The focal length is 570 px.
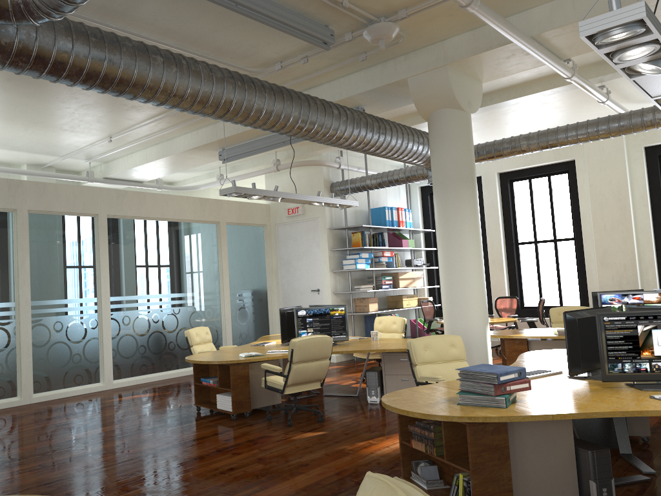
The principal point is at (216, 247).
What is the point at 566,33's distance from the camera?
241 inches

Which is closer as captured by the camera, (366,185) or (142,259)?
(142,259)

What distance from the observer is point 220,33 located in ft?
20.8

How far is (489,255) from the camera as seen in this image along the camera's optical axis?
43.1 feet

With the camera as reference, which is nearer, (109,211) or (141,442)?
(141,442)

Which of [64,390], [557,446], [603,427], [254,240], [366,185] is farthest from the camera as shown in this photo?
[254,240]

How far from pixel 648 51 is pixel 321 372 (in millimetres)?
4471

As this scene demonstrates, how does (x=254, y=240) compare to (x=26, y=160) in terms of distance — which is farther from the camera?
(x=254, y=240)

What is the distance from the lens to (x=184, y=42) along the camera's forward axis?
654 centimetres

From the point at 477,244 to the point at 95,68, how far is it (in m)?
5.00

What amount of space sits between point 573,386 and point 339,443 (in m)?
2.25

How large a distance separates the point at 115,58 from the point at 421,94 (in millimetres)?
4213

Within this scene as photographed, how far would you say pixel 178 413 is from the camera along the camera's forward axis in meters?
7.62

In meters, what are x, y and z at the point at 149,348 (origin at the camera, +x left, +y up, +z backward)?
(1.23, -1.86, -10.58)

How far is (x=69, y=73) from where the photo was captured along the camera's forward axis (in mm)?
4515

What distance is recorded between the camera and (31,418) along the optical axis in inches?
304

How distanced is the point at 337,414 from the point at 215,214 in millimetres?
5815

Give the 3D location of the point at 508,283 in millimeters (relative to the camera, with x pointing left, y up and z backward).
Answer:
(-6629, -798, -12986)

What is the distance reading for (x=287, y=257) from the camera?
12758mm

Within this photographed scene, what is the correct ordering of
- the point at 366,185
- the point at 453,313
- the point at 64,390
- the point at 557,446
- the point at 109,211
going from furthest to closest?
the point at 366,185 > the point at 109,211 > the point at 64,390 > the point at 453,313 > the point at 557,446

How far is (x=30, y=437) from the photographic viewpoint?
668 cm

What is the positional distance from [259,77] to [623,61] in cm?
468

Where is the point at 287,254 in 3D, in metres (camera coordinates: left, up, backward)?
(-1.59, -0.14, -12.76)
